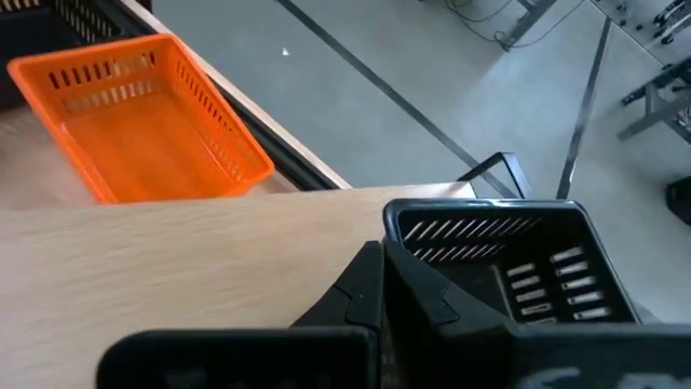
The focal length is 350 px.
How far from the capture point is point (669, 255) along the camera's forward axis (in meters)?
2.039

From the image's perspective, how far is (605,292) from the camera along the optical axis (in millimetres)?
149

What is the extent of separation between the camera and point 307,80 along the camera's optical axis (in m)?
1.703

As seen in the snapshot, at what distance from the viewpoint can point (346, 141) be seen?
1.615 metres

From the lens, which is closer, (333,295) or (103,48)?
(333,295)

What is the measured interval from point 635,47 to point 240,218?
4.681 meters

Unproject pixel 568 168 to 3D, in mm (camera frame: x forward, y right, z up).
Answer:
(2190, 1357, 164)

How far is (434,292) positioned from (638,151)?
321.8cm

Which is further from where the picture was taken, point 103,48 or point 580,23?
point 580,23

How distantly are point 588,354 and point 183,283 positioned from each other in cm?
13.6

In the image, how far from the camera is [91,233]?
12.8 cm

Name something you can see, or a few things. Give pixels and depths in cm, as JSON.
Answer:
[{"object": "black basket", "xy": [507, 269], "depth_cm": 18.0}, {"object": "orange basket", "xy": [141, 119], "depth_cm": 31.0}]

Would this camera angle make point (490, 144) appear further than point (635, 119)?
No

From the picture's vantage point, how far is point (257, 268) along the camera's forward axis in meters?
0.150

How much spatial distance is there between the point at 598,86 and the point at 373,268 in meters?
3.446

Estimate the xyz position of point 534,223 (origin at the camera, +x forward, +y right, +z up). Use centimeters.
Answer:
(16.2, 8.5, -1.4)

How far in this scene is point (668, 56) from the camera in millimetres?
2953

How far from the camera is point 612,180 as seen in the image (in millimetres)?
2183
